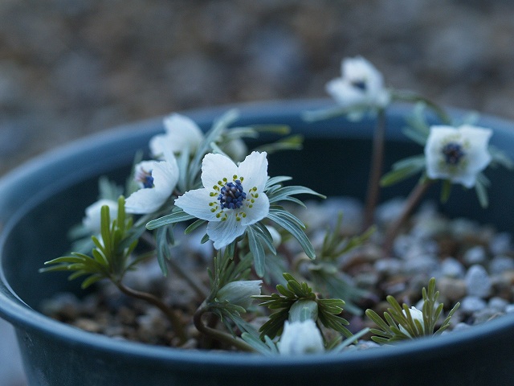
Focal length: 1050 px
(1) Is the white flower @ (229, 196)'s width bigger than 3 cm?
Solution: No
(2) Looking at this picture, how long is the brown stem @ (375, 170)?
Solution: 3.1 cm
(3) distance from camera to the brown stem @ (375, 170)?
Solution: 26.8 cm
